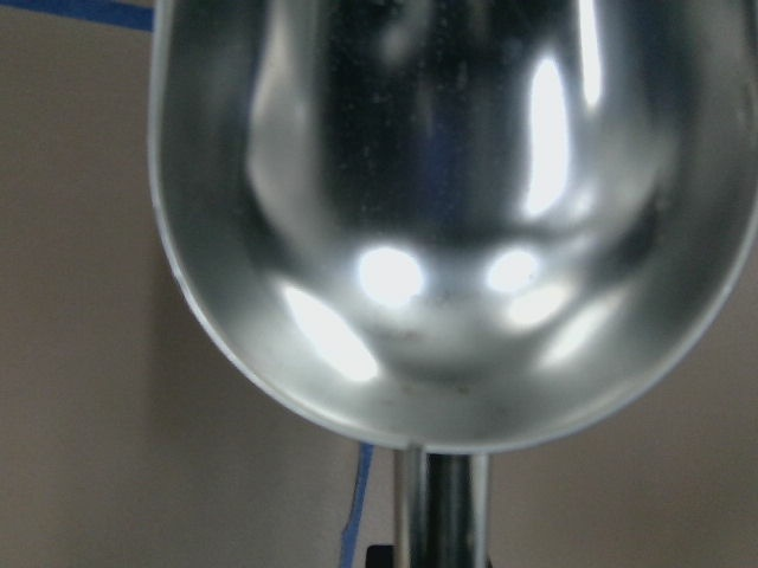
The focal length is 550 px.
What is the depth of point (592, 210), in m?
0.119
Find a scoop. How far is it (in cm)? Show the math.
Location: (454, 224)
Endpoints: (180, 284), (732, 284)
Apparent span = 732 - 180 = 552 px
Actual span ≈ 11.2 cm
Depth = focal length * actual span / apparent span = 550 * 11.2 / 552 = 11.2 cm
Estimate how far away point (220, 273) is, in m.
0.115
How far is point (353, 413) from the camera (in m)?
0.106
